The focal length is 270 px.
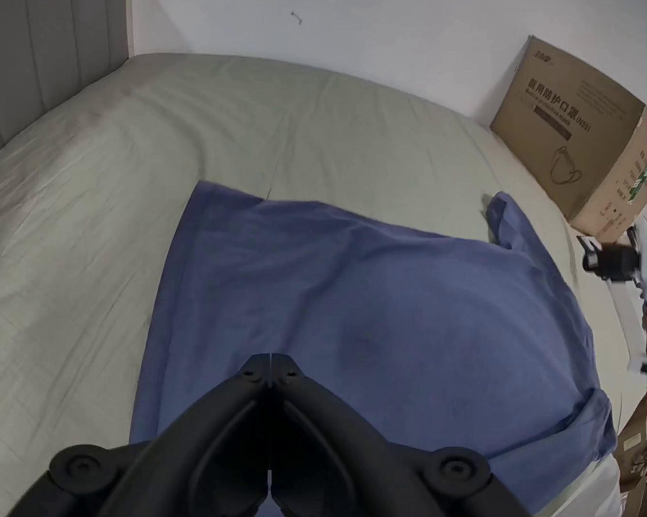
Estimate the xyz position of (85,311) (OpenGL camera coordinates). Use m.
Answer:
(-0.204, -0.053, -0.175)

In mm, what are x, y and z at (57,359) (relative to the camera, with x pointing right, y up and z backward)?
(-213, -92, -141)

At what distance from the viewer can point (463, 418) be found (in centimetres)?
21.9

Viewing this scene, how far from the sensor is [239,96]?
1.615 feet

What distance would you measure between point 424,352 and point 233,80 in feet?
2.260

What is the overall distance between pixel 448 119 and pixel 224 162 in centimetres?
81.4

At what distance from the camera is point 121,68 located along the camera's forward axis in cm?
53.9

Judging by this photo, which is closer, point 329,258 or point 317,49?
point 329,258

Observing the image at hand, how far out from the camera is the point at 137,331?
0.609ft

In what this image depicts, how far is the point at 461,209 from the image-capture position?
1.451 ft

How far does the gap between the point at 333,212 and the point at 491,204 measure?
1.131 feet

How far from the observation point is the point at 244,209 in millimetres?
292

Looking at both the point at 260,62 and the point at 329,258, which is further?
the point at 260,62

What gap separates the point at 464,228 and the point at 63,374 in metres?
0.529

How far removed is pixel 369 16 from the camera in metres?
0.680

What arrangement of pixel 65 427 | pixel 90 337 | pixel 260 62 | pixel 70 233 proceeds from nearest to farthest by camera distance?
pixel 65 427 < pixel 90 337 < pixel 70 233 < pixel 260 62

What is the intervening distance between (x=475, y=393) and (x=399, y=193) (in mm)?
296

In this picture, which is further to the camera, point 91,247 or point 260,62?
point 260,62

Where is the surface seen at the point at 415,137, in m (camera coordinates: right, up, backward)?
(0.226, 0.278, -0.588)

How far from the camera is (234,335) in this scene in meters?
0.211

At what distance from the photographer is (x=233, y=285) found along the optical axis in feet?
0.786

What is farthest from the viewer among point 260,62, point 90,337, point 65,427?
point 260,62

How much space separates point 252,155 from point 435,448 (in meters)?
0.414
